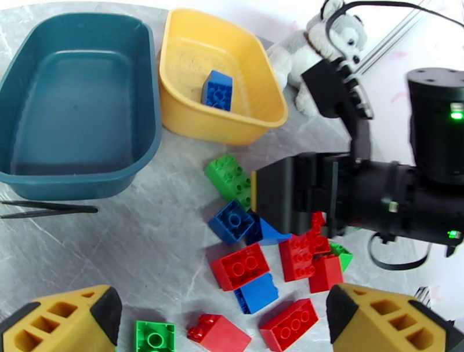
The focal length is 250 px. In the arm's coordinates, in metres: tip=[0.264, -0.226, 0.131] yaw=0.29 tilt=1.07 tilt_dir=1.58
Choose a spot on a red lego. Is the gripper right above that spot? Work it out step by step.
Red lego: at (298, 318)
Where the gripper would land: (161, 302)
Gap right in the picture: about 0.139 m
Gap up in the picture: about -0.019 m
Picture right, in the arm's axes = (cos(yaw), sin(yaw)) = (cos(0.29), sin(0.29)) = (0.958, 0.286)
Picture up, in the arm's axes = (-sin(yaw), cos(yaw)) = (-0.286, 0.958)
Move = gap right * picture right + gap up * picture up = 0.139 * (0.958, 0.286) + (-0.019) * (-0.286, 0.958) = (0.139, 0.022) m
New position = tip + move = (0.264, -0.226) + (0.139, 0.022) = (0.403, -0.204) m
Length of the move = sqrt(0.139^2 + 0.022^2) = 0.141 m
Lined up (within 0.02 m)? 0.141 >= 0.02, so no
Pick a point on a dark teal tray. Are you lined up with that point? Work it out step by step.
Dark teal tray: at (81, 116)
Where the gripper would land: (161, 302)
Gap right in the picture: about -0.115 m
Gap up in the picture: about 0.169 m
Picture right, in the arm's axes = (cos(yaw), sin(yaw)) = (cos(0.29), sin(0.29)) = (0.958, 0.286)
Picture up, in the arm's axes = (-sin(yaw), cos(yaw)) = (-0.286, 0.958)
Move = gap right * picture right + gap up * picture up = -0.115 * (0.958, 0.286) + 0.169 * (-0.286, 0.958) = (-0.159, 0.129) m
New position = tip + move = (0.264, -0.226) + (-0.159, 0.129) = (0.105, -0.097) m
Length of the move = sqrt((-0.159)^2 + 0.129^2) = 0.205 m
Lined up (within 0.02 m)? 0.205 >= 0.02, so no
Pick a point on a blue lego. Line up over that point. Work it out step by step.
Blue lego: at (216, 94)
Where the gripper would land: (161, 302)
Gap right in the picture: about 0.032 m
Gap up in the picture: about 0.237 m
Picture right, in the arm's axes = (cos(yaw), sin(yaw)) = (cos(0.29), sin(0.29)) = (0.958, 0.286)
Picture up, in the arm's axes = (-sin(yaw), cos(yaw)) = (-0.286, 0.958)
Move = gap right * picture right + gap up * picture up = 0.032 * (0.958, 0.286) + 0.237 * (-0.286, 0.958) = (-0.037, 0.236) m
New position = tip + move = (0.264, -0.226) + (-0.037, 0.236) = (0.227, 0.010) m
Length of the move = sqrt((-0.037)^2 + 0.236^2) = 0.239 m
Lined up before the move (within 0.02 m)? 0.239 >= 0.02, so no
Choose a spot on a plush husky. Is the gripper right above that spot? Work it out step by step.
Plush husky: at (292, 57)
Where the gripper would land: (161, 302)
Gap right in the picture: about 0.152 m
Gap up in the picture: about 0.369 m
Picture right, in the arm's axes = (cos(yaw), sin(yaw)) = (cos(0.29), sin(0.29)) = (0.958, 0.286)
Picture up, in the arm's axes = (-sin(yaw), cos(yaw)) = (-0.286, 0.958)
Move = gap right * picture right + gap up * picture up = 0.152 * (0.958, 0.286) + 0.369 * (-0.286, 0.958) = (0.040, 0.397) m
New position = tip + move = (0.264, -0.226) + (0.040, 0.397) = (0.304, 0.171) m
Length of the move = sqrt(0.040^2 + 0.397^2) = 0.399 m
Lined up (within 0.02 m)? 0.399 >= 0.02, so no
